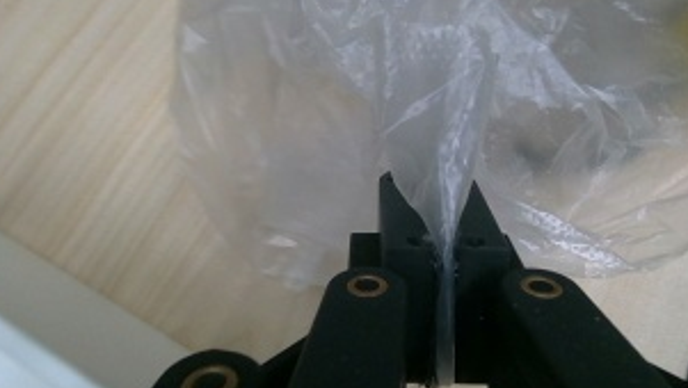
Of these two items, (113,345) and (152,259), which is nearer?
(113,345)

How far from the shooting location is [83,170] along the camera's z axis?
7.93 inches

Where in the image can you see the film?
[444,131]

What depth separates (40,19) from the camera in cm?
22.0

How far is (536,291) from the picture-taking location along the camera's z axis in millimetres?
73

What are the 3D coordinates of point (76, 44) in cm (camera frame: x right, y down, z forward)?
(-11.2, -6.3, 21.5)

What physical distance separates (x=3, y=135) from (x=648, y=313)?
0.25 metres

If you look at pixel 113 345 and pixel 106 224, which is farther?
pixel 106 224

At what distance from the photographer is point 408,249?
80 mm

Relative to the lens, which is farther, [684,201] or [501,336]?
[684,201]

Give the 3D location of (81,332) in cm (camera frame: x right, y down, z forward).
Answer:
(-6.6, 3.5, 13.2)

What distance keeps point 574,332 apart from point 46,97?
22.1 centimetres

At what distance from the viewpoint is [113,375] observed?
0.11 m

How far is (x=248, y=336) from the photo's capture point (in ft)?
0.58

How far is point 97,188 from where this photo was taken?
0.652 ft

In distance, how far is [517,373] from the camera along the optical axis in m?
0.07

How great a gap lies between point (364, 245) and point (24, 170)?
0.17m
